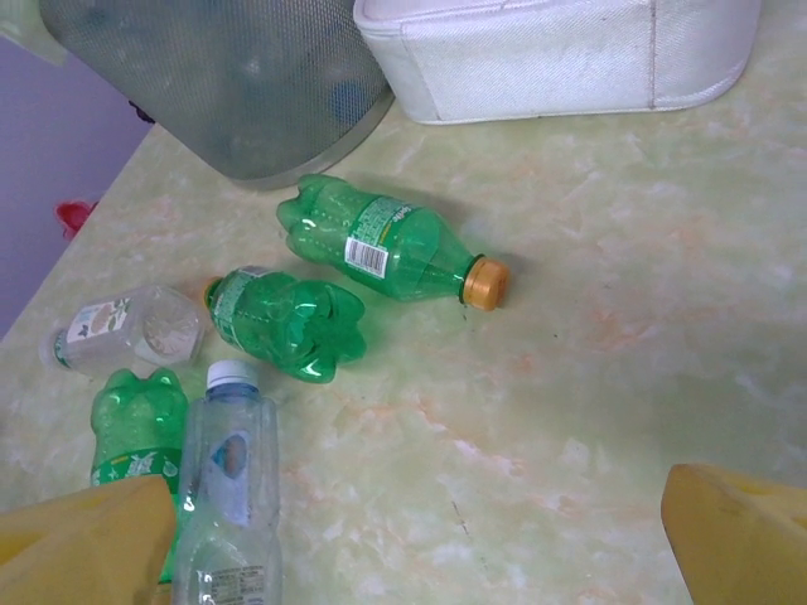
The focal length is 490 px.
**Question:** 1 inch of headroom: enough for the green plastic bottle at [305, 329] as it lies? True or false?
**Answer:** False

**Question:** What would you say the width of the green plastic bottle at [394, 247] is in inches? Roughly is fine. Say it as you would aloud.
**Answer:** Two inches

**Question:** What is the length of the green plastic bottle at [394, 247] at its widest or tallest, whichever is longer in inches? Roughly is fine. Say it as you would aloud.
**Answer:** Six inches

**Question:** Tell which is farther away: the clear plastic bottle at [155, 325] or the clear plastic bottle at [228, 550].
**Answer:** The clear plastic bottle at [155, 325]

